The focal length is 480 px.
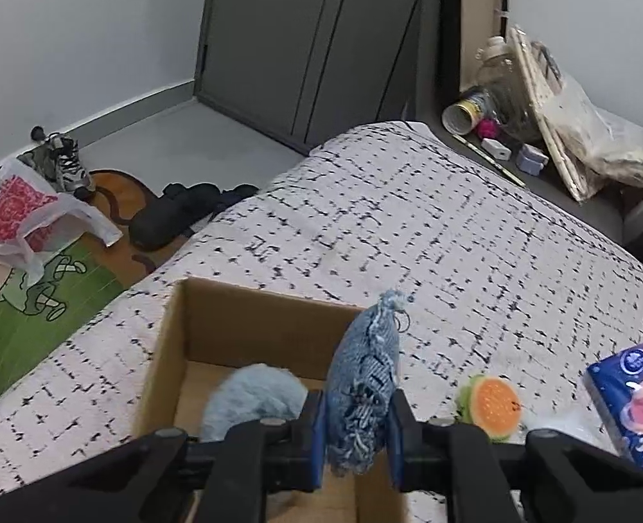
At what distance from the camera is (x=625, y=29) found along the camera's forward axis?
0.846 m

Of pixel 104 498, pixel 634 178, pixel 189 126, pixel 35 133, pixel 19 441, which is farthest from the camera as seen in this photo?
pixel 189 126

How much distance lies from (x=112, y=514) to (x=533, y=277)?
1.883ft

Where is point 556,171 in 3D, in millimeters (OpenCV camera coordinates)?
(446, -177, 826)

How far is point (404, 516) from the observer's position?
236mm

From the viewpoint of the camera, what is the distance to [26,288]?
3.008 ft

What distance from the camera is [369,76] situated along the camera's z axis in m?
1.297

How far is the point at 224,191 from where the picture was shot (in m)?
1.286

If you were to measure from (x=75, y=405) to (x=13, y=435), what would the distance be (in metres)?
0.059

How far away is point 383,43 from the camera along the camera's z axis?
122.0cm

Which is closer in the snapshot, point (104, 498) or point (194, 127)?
point (104, 498)

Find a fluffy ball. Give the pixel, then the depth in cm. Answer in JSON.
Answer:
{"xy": [251, 398], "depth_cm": 29.2}

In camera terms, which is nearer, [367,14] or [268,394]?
[268,394]

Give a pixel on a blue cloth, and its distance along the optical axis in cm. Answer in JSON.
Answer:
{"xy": [365, 380], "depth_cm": 13.0}

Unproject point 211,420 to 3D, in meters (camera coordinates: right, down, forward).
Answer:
(-0.070, 0.098, 0.281)

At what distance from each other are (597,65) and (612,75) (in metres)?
0.045

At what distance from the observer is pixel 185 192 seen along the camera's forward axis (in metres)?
1.150

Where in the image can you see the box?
[184, 327]

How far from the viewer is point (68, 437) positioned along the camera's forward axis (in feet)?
1.004

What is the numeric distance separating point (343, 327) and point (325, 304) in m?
0.026
